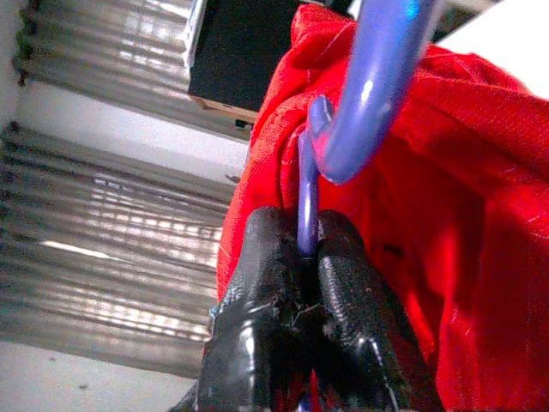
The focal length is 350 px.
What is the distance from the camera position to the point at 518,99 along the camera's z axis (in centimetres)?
8.9

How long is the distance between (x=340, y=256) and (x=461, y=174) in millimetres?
60

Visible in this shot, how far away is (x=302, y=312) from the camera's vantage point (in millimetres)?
62

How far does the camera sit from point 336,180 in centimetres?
5.7

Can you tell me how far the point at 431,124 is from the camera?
9.5cm

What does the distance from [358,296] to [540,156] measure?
0.233 ft

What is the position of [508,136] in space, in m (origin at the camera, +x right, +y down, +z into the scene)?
(0.063, -0.018, 0.092)

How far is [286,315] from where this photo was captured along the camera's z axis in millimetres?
60

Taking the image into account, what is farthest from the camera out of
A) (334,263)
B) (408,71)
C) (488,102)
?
(488,102)

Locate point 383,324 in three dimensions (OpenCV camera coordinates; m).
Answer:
(0.018, 0.020, 0.058)

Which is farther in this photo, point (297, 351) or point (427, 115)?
point (427, 115)

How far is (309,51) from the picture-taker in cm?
11.1

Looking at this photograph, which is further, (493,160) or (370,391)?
(493,160)

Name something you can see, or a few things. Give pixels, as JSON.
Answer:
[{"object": "purple hanger", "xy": [343, 112]}]

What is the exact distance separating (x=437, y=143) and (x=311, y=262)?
2.10 inches

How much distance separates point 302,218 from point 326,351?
2.9 centimetres

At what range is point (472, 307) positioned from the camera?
12.9 cm

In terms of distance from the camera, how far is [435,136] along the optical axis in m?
0.096
